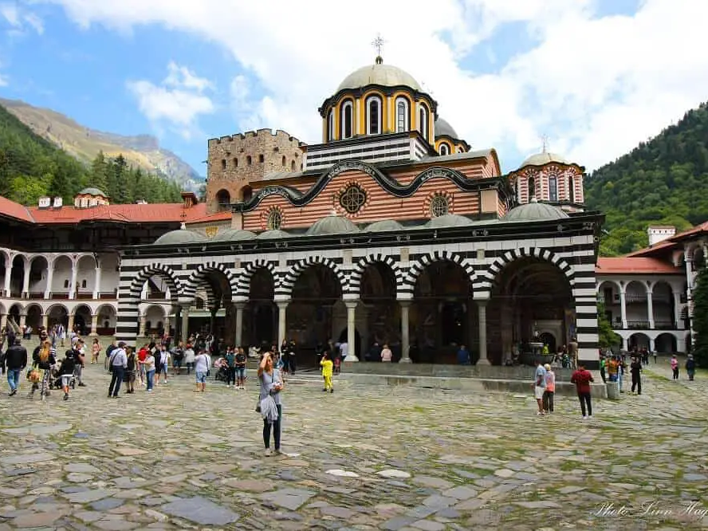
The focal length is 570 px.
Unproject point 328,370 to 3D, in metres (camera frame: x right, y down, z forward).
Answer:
(-0.73, 3.06, 16.72)

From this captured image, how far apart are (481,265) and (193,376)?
11.1 m

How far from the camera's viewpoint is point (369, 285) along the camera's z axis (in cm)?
2462

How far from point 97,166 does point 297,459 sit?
75.9 meters

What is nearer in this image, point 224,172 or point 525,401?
point 525,401

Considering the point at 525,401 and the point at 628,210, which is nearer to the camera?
the point at 525,401

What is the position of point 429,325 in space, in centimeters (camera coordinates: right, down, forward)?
(312, 249, 2366)

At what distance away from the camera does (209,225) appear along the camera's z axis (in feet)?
146

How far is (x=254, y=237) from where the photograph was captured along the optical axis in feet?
78.5

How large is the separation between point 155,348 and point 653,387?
17.4 m

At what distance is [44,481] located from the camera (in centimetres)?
584

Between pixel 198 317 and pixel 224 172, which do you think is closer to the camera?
pixel 198 317

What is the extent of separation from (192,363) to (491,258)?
1163 cm

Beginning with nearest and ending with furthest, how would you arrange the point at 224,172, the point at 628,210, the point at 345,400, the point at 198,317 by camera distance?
the point at 345,400, the point at 198,317, the point at 224,172, the point at 628,210

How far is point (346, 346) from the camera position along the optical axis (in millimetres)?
21662

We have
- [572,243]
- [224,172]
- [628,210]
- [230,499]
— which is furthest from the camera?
[628,210]

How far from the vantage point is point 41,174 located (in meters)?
71.2

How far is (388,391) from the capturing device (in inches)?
658

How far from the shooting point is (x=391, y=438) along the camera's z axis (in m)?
9.06

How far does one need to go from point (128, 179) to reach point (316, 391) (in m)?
68.5

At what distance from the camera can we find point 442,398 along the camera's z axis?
15.4 m

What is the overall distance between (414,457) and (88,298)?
42963mm

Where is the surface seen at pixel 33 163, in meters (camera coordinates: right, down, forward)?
(-40.06, -12.73, 72.26)
